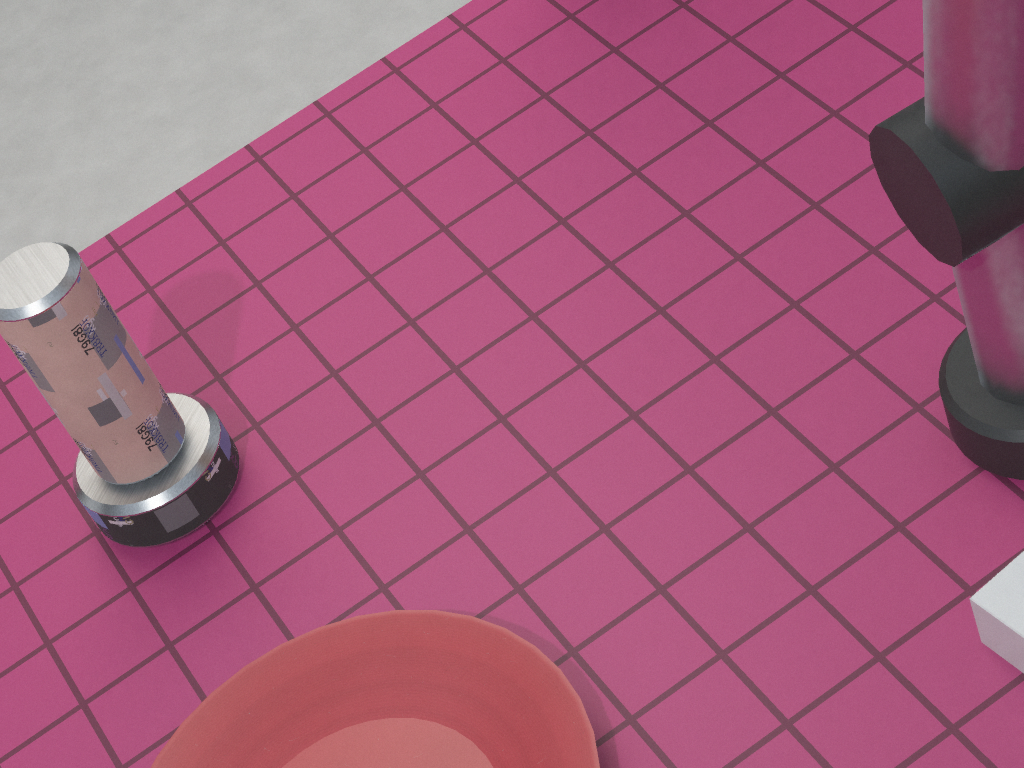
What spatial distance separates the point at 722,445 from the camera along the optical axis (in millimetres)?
1104

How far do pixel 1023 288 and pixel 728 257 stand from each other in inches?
10.07

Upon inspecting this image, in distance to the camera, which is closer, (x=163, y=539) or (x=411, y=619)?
(x=411, y=619)

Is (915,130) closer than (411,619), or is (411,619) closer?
(915,130)

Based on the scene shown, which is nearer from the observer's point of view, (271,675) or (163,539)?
(271,675)

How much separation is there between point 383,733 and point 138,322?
0.370 metres

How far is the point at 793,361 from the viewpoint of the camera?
112.7 centimetres

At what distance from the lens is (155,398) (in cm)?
114.6

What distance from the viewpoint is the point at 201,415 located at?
1.186 m

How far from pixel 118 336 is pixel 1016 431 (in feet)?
1.442

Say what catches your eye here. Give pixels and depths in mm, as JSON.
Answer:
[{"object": "can", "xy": [86, 364], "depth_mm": 1102}]

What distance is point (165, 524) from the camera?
3.822 ft

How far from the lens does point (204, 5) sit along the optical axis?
3078mm

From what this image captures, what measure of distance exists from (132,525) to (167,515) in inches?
0.78

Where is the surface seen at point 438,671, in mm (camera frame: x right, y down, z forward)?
(-34, 135, 1049)

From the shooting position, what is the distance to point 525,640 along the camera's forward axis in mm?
1031

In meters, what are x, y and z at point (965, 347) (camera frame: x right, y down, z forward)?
(0.213, -0.017, 1.051)

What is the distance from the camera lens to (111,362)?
3.649 feet
